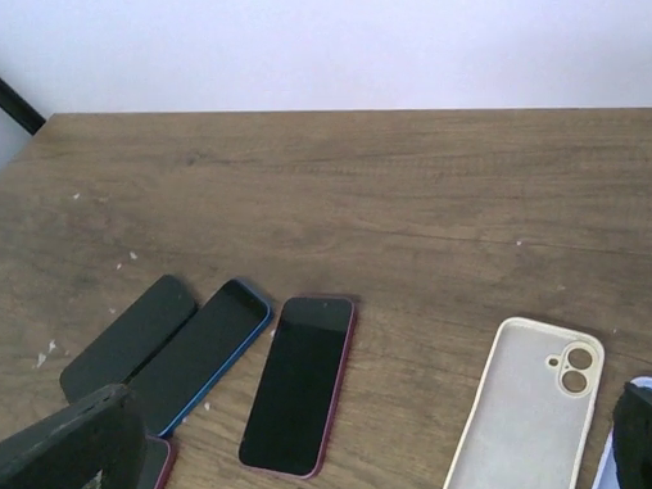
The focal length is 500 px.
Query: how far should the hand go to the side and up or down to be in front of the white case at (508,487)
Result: Right: 8.6 cm, down: 21.3 cm.
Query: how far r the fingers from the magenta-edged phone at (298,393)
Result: About 32.7 cm.
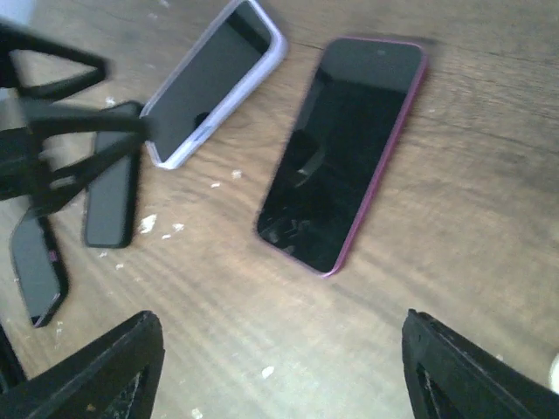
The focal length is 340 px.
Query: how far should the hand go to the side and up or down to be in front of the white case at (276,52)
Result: Left: 0.5 cm, up: 7.0 cm.
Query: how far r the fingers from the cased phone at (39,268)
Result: About 42.4 cm.
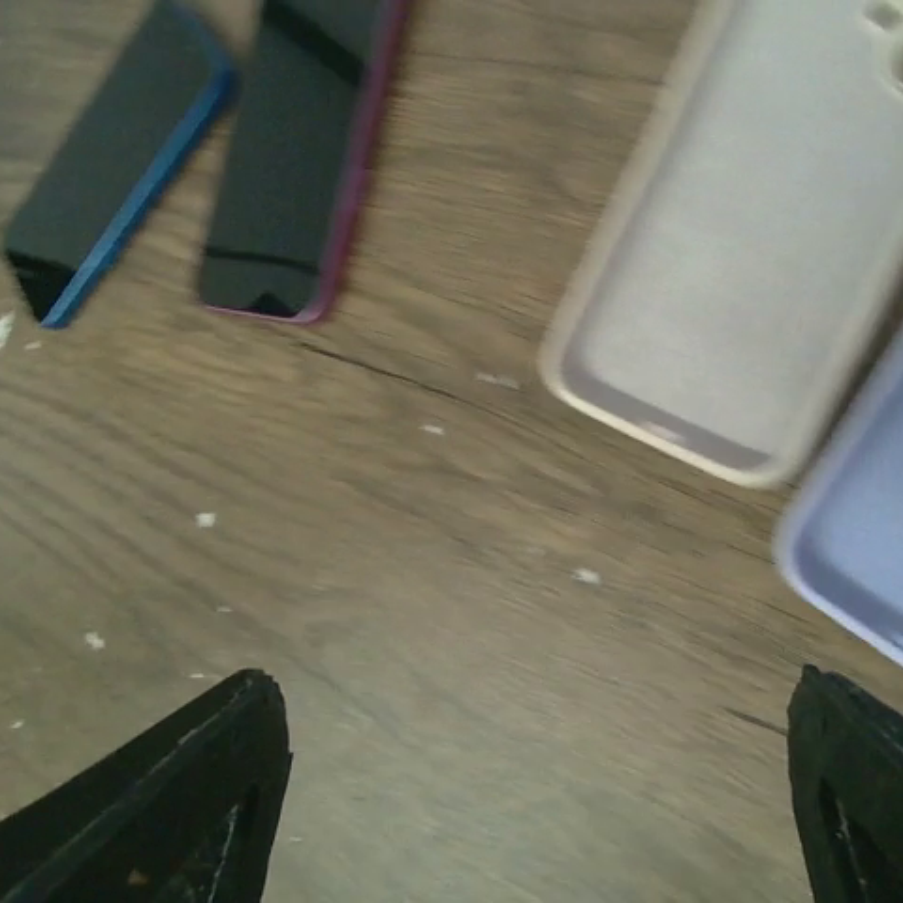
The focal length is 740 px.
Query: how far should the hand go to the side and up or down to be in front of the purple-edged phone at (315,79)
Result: Left: 8.3 cm, up: 8.2 cm.
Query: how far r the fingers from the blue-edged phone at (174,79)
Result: About 32.2 cm.
